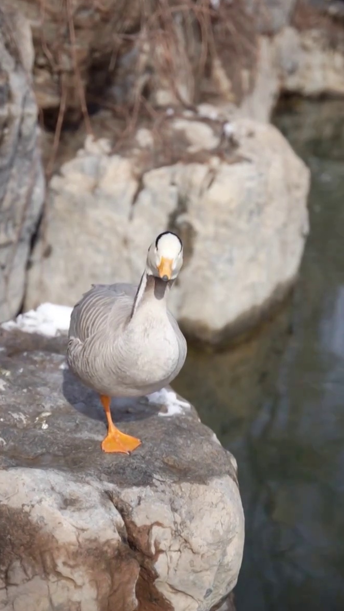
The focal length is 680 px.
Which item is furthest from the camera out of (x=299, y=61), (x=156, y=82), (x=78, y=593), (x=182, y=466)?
(x=299, y=61)

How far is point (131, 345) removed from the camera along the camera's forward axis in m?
2.23

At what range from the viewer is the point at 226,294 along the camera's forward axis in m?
4.92

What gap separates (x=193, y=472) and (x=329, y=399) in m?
2.48

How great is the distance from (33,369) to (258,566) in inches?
62.2

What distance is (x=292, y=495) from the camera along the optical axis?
3.88m

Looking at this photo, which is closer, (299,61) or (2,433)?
(2,433)

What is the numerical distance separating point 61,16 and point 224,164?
1471mm

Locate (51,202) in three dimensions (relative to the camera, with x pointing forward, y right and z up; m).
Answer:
(4.79, -0.85, 0.73)

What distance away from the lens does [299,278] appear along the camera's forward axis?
600 cm

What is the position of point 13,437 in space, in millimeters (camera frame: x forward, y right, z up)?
(2390, -557, -464)

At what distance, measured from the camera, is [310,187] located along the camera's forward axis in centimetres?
784

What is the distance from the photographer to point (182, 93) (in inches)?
238

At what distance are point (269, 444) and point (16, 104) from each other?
2553 mm

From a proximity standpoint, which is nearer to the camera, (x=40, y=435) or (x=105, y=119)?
(x=40, y=435)

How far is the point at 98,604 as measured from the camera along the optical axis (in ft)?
6.84

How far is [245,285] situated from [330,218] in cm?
253

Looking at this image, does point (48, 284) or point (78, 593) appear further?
point (48, 284)

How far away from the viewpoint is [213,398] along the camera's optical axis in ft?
15.3

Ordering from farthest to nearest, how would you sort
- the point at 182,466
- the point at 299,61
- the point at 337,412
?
the point at 299,61, the point at 337,412, the point at 182,466

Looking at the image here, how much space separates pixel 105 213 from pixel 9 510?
2.97 meters

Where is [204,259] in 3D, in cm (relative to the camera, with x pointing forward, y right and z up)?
(484, 23, 33)

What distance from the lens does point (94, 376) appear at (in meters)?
2.36
